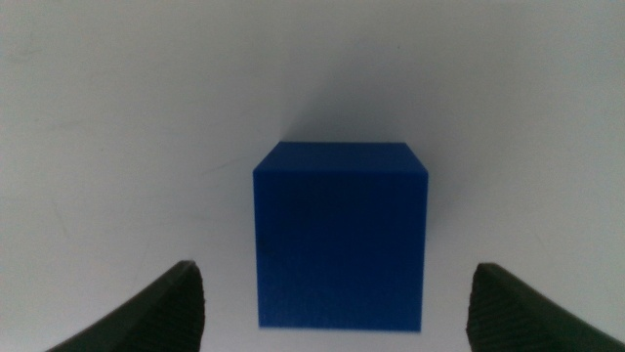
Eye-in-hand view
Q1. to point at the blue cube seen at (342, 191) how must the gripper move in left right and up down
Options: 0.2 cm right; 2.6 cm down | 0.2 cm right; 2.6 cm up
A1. 0.2 cm right; 2.6 cm up

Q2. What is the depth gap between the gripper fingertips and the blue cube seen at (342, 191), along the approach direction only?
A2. 1.3 cm

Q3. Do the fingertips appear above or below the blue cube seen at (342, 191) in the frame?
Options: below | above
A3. below

